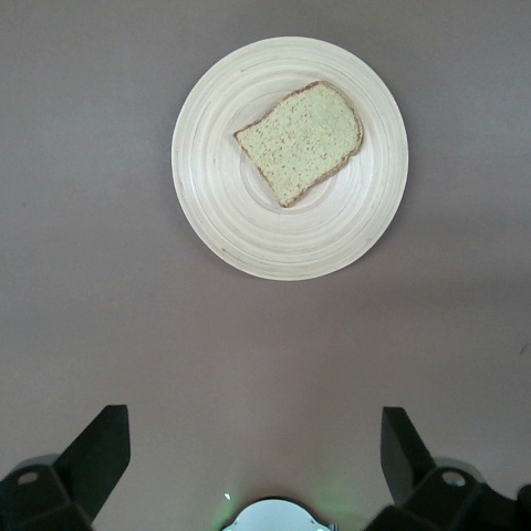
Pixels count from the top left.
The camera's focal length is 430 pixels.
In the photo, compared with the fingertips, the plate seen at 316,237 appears higher.
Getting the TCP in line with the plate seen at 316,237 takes 2.2 inches right and 2.8 inches up.
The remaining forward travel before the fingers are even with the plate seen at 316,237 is 16.7 inches.
